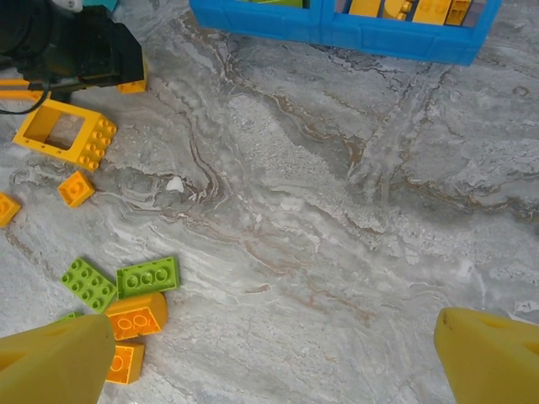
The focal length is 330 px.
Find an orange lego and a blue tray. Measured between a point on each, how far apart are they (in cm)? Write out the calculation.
Orange lego: pixel (136, 316), depth ≈ 30.4 cm
Blue tray: pixel (407, 39), depth ≈ 31.9 cm
Difference in the image plane ≈ 37.0 cm
Depth difference = 31.9 - 30.4 = 1.5 cm
Straight-line distance = sqrt(difference in the image plane^2 + depth difference^2) = sqrt(37.0^2 + 1.5^2) = 37.0 cm
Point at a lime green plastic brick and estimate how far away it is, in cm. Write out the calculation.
Location: (88, 285)
Opposite edges: (78, 297), (100, 273)
Size in the image = sqrt((100 - 78)^2 + (297 - 273)^2) = 33 px
Actual size ≈ 3.2 cm
Distance = focal length * actual size / size in the image = 330 * 3.2 / 33 = 32.0 cm
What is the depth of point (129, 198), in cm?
37.4
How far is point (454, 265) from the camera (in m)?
0.297
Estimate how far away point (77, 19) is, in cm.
28.4
